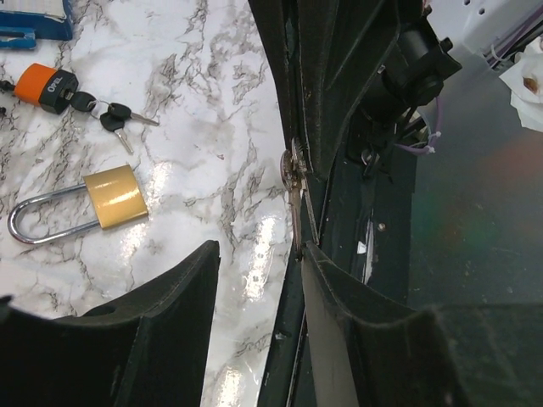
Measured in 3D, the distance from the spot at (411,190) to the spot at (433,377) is 47.4 centimeters.
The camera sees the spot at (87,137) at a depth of 34.8 centimeters.
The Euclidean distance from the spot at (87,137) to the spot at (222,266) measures 19.7 centimeters.
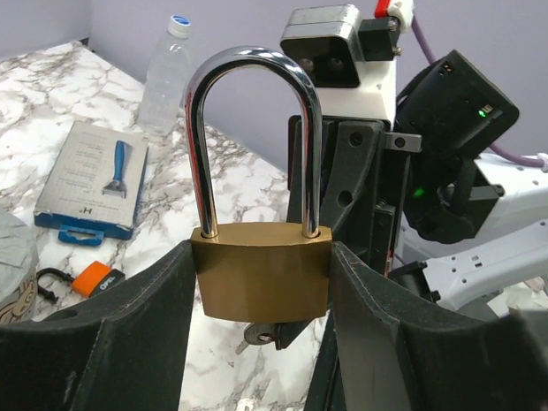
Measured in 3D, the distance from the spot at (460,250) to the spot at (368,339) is 77.5 centimeters.
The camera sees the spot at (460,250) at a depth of 74.9 centimeters.
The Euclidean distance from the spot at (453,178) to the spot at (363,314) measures 23.5 centimeters.
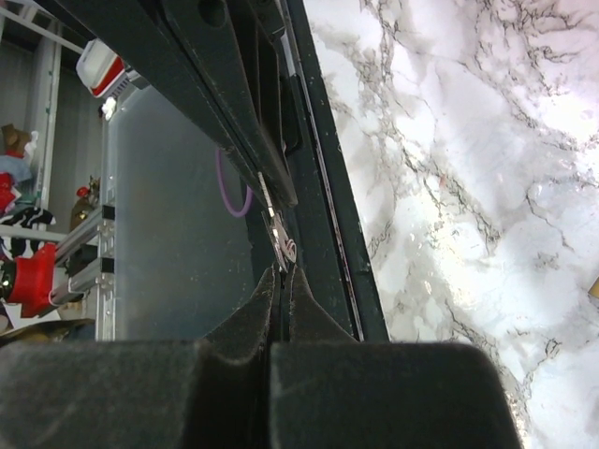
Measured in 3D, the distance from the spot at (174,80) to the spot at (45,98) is 255.8 centimeters.
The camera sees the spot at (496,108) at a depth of 31.3 centimeters.
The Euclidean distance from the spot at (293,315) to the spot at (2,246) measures 206.9 centimeters.
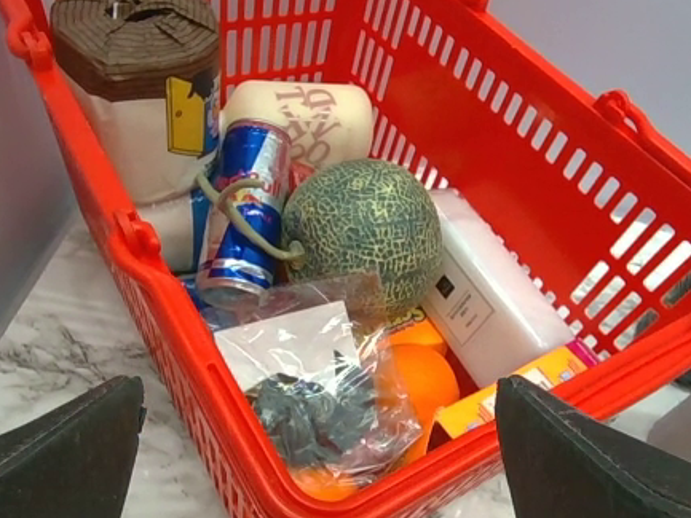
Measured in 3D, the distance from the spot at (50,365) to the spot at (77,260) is 10.9 centimeters.
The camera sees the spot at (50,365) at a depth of 47.1 centimeters.
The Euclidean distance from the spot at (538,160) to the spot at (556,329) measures 12.1 centimeters.
